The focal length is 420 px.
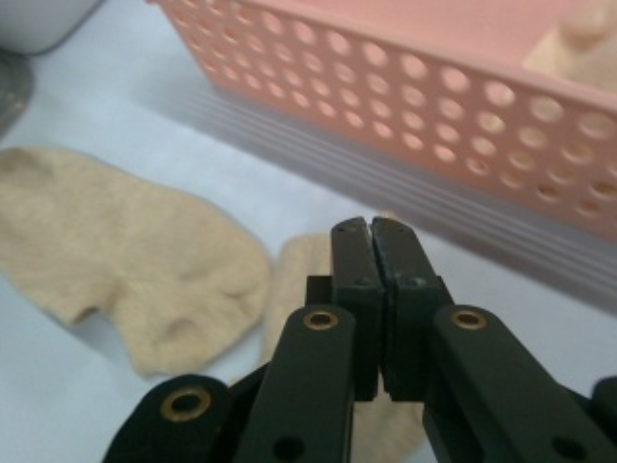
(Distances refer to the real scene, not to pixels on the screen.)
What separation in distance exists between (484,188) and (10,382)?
237mm

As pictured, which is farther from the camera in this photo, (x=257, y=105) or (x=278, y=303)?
(x=257, y=105)

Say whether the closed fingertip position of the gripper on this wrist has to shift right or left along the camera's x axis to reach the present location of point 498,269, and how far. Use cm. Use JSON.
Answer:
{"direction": "right", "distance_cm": 6.7}

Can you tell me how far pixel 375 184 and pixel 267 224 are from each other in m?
0.06

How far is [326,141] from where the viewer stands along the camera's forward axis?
22.1cm

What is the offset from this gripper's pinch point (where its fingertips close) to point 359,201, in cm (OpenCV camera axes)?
(0.9, -2.1, 9.2)

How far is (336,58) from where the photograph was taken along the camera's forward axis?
16.2 centimetres

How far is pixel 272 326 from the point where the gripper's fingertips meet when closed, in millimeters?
85

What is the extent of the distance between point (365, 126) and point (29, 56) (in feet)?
0.81

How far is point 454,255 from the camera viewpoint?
18.3 centimetres

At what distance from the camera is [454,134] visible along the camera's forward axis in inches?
6.47

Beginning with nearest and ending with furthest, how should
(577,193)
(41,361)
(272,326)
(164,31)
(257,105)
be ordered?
(577,193) → (272,326) → (41,361) → (257,105) → (164,31)

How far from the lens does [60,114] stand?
0.27m

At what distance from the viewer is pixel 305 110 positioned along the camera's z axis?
21.4 centimetres

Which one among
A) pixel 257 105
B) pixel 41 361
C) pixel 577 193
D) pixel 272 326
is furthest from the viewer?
pixel 257 105

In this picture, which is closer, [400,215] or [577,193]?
[577,193]

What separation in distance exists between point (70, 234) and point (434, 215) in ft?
0.60

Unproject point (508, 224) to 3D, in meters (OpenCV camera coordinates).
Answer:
(0.090, -0.003, 0.184)

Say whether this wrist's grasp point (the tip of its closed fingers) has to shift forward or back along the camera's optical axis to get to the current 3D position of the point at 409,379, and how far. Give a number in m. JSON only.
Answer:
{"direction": "back", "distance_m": 0.035}

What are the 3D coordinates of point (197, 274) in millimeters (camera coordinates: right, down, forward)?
(-52, 21, 202)

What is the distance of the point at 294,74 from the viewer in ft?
0.63

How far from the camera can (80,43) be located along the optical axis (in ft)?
0.96

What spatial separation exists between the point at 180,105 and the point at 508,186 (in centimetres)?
18.7

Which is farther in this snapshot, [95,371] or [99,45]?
[99,45]

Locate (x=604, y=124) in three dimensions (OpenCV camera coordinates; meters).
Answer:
(0.088, -0.032, 0.118)

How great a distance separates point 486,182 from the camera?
7.07 inches

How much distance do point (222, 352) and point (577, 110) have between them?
0.16 metres
